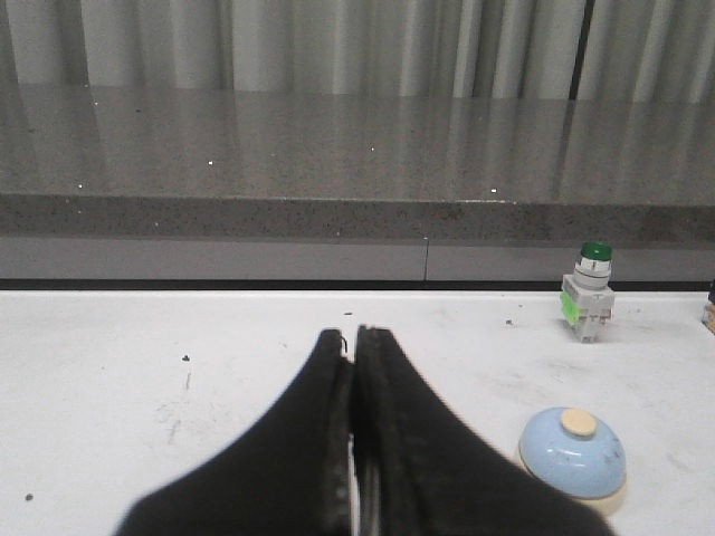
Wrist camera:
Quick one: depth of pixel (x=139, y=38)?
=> It's 105.5 centimeters away.
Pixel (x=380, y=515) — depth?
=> Roughly 7.7 centimeters from the viewpoint.
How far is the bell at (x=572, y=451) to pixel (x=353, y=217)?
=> ~27.4 centimeters
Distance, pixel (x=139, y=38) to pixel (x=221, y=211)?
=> The distance is about 72.5 centimeters.
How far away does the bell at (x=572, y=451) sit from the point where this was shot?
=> The depth is 30.7 centimeters.
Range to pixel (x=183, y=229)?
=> Its depth is about 50.6 centimeters.
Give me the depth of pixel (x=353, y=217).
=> Roughly 50.8 centimeters.
